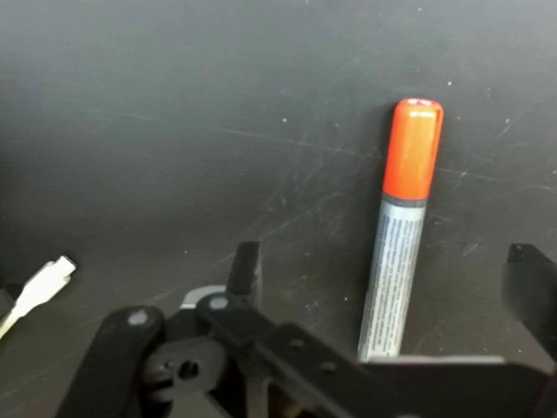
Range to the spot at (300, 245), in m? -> 0.202
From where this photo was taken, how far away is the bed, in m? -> bed not visible
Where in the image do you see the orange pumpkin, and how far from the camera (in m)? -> no orange pumpkin visible
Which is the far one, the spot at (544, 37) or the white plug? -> white plug
